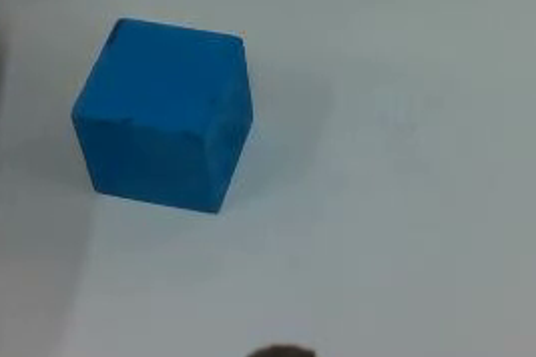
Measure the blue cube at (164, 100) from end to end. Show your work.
Physical size ≈ 6.8 cm
Endpoints: (147, 201), (178, 27)
Size in the image = √((178 - 147)² + (201 - 27)²) = 177 px
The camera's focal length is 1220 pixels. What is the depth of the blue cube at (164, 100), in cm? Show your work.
Distance = focal length × physical size / size in the image = 1220 × 6.8 / 177 = 46.9 cm
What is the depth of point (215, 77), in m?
0.447
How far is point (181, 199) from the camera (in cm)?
46.4
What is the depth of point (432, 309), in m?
0.440
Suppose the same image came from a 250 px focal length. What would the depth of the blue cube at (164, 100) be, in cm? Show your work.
Distance = focal length × physical size / size in the image = 250 × 6.8 / 177 = 9.6 cm
